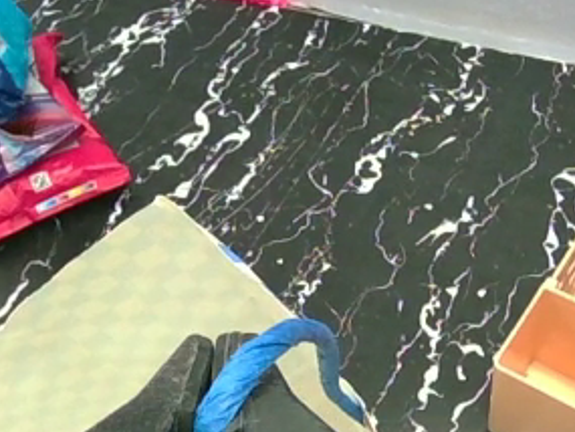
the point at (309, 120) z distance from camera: 71.7cm
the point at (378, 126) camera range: 70.0cm
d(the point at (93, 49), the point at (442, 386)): 52.0cm
